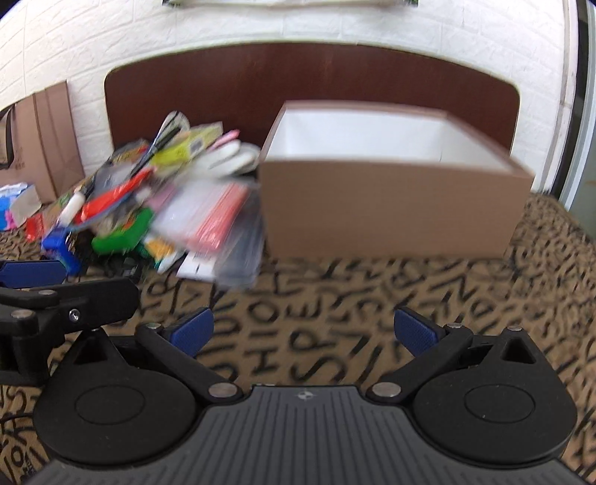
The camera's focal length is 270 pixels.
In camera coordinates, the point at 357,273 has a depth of 28.6 centimeters.
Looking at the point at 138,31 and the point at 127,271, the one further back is the point at 138,31.
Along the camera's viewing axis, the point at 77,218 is 23.4 centimeters out.
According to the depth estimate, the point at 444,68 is 38.8 centimeters from the camera.
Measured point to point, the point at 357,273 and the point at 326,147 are 28.0 centimeters apart.
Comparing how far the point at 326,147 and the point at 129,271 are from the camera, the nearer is the point at 129,271.
